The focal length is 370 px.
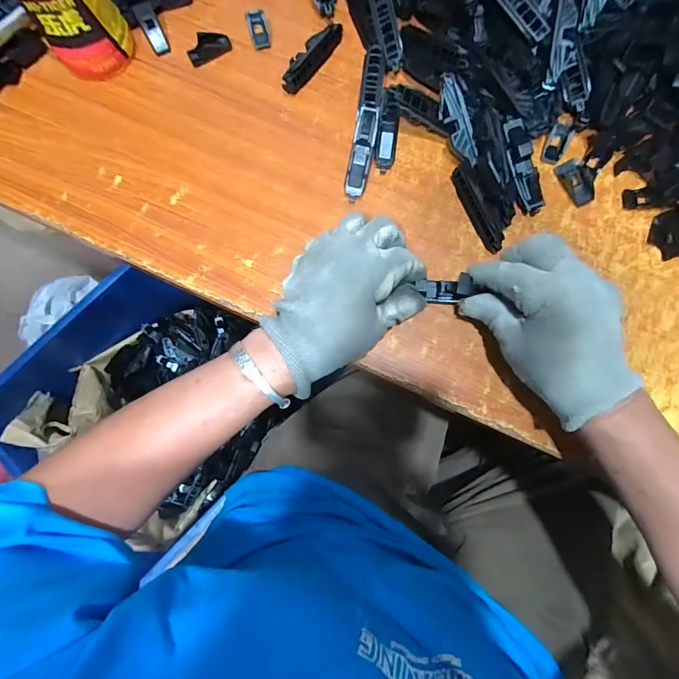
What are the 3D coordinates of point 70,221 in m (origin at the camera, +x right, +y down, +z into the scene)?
(-0.241, -0.106, 0.335)

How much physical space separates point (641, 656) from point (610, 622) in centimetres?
3.4

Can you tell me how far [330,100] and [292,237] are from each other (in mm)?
141

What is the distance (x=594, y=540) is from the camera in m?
0.441

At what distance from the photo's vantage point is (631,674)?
39.1 centimetres

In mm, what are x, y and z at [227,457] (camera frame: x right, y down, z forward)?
(-212, 223, 708)

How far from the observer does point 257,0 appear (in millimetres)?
371

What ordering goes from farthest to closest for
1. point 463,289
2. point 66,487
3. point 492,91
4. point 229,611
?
point 492,91
point 463,289
point 66,487
point 229,611

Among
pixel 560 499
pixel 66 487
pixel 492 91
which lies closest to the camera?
pixel 66 487

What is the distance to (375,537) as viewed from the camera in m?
0.347

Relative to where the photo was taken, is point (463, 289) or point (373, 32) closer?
point (463, 289)

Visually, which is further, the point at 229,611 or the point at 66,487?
the point at 66,487

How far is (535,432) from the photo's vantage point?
30.6 centimetres

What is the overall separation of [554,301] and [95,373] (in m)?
0.788

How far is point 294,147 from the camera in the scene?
1.148 feet

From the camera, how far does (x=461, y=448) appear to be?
622mm

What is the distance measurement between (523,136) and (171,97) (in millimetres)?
325

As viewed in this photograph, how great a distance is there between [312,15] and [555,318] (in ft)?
1.211

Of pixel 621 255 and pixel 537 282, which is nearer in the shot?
pixel 537 282

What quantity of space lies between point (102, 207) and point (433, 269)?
0.991ft

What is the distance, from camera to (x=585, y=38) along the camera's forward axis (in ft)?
1.055

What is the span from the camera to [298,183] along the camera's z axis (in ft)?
1.130

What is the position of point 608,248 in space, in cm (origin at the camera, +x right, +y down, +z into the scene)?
(23.5, -7.9, 32.7)
